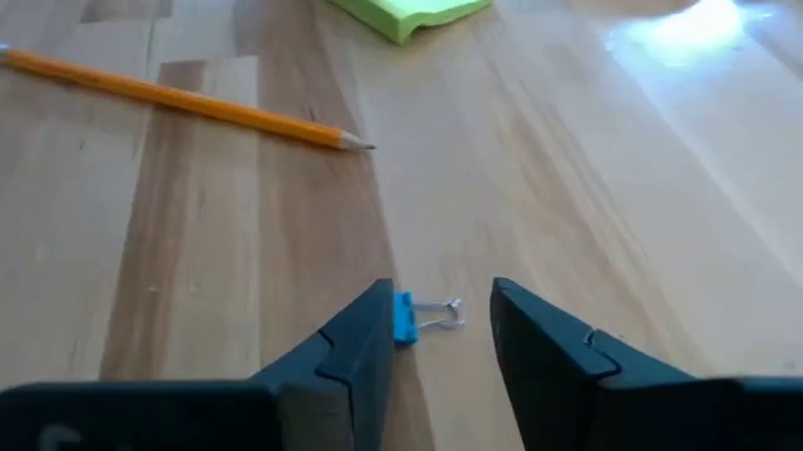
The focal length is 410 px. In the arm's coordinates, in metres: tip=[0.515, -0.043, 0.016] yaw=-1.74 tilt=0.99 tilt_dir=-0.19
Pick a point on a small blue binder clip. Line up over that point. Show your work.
Small blue binder clip: pixel (404, 318)
Where the gripper would land: (441, 327)
Gap right in the image ≈ -0.011 m
Gap up in the image ≈ 0.001 m
Image right, in the arm's axes = (cos(yaw), sin(yaw)) = (cos(-1.74), sin(-1.74)) = (-0.168, -0.986)
Image up, in the arm's axes = (-sin(yaw), cos(yaw)) = (0.986, -0.168)
Move = gap right * image right + gap up * image up = -0.011 * (-0.168, -0.986) + 0.001 * (0.986, -0.168) = (0.003, 0.011) m
Goal = tip + move = (0.515, -0.043) + (0.003, 0.011) = (0.518, -0.032) m
Distance to move = sqrt(0.003^2 + 0.011^2) = 0.011 m
Lined up to begin with (within 0.02 m)? 0.011 < 0.02, so yes
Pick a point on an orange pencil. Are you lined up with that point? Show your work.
Orange pencil: pixel (190, 98)
Where the gripper would land: (441, 327)
Gap right in the image ≈ -0.102 m
Gap up in the image ≈ 0.094 m
Image right, in the arm's axes = (cos(yaw), sin(yaw)) = (cos(-1.74), sin(-1.74)) = (-0.168, -0.986)
Image up, in the arm's axes = (-sin(yaw), cos(yaw)) = (0.986, -0.168)
Move = gap right * image right + gap up * image up = -0.102 * (-0.168, -0.986) + 0.094 * (0.986, -0.168) = (0.110, 0.085) m
Goal = tip + move = (0.515, -0.043) + (0.110, 0.085) = (0.625, 0.042) m
Distance to move = sqrt(0.110^2 + 0.085^2) = 0.139 m
Lined up (within 0.02 m)? 0.139 >= 0.02, so no
